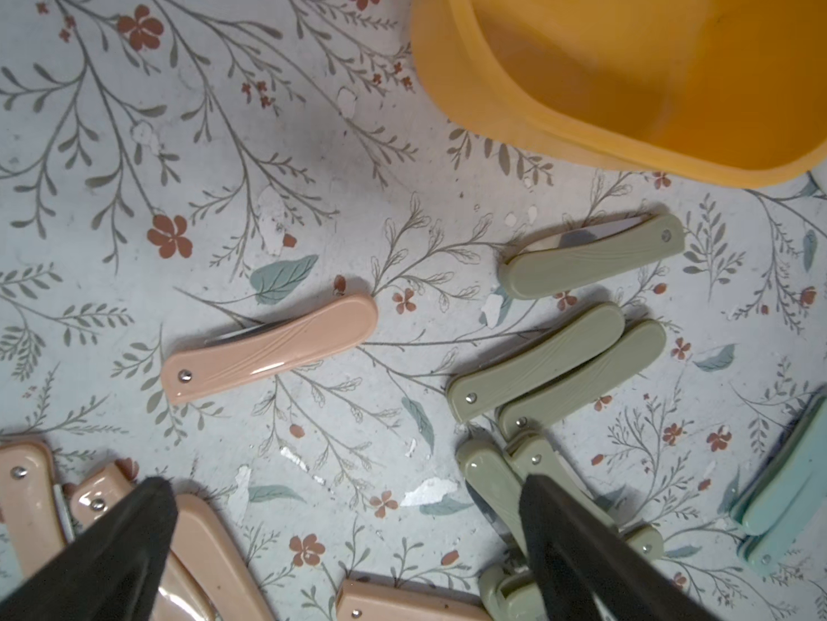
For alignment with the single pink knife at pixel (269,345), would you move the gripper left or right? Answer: Left
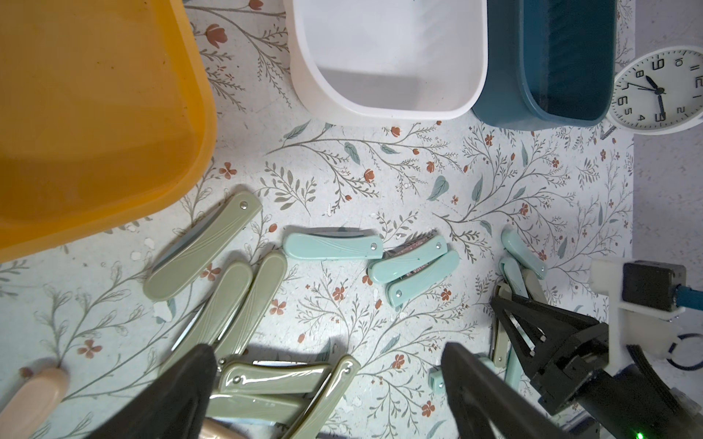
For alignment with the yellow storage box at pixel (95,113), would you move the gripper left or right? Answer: Left
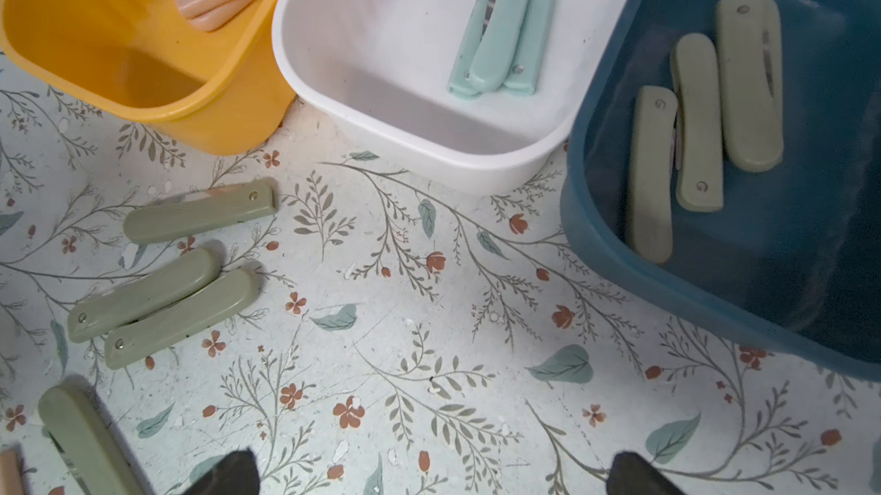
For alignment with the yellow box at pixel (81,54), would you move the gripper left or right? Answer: Left
